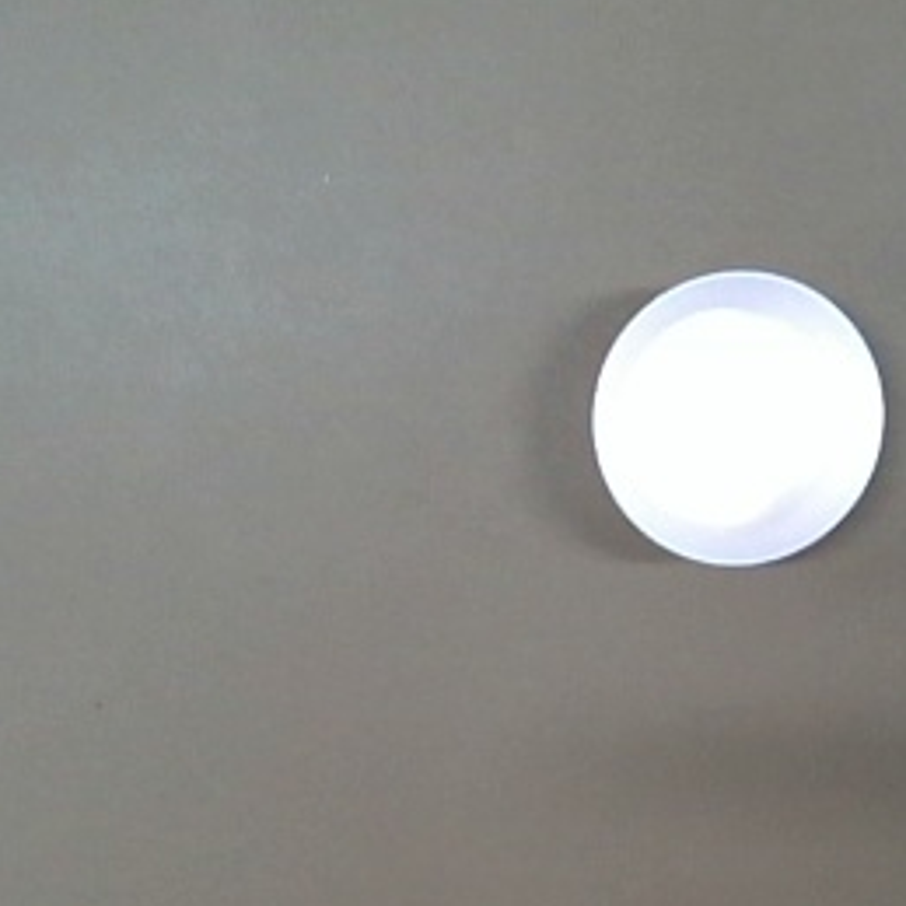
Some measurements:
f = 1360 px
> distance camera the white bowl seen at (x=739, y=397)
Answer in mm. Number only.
596
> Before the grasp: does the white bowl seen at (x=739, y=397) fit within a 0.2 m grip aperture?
Yep
